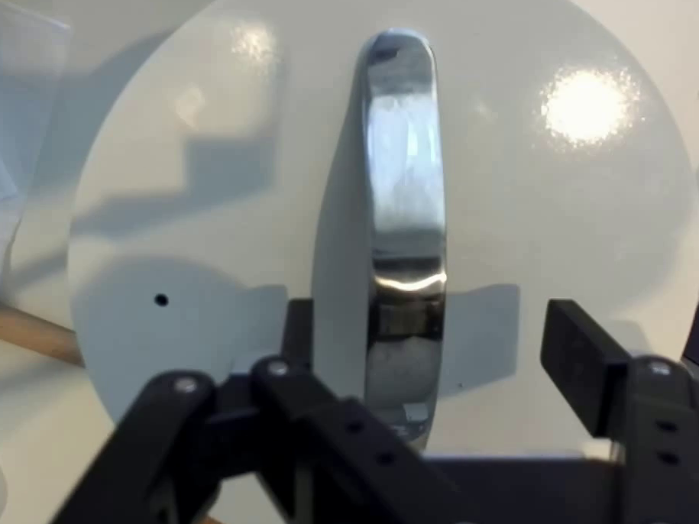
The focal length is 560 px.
<question>which of the lid near 565,235 and the shiny metal strap handle near 404,166 does the camera see from farther away
Reply in plain English.</question>
<answer>Probably the lid.</answer>
<question>Please identify which of pixel 564,185 and pixel 132,409 is nearest the camera. Reply in plain English.</question>
<answer>Should be pixel 132,409.</answer>
<question>Compared with pixel 133,158, is pixel 392,502 farther from the camera?</question>
<answer>nope</answer>
<question>Range to pixel 310,237, in meters? Reply in plain English.</question>
<answer>Roughly 0.176 m from the viewpoint.</answer>
<question>Give me the depth of pixel 499,192. In meters, please. Reply in plain English.</question>
<answer>Looks like 0.176 m.</answer>
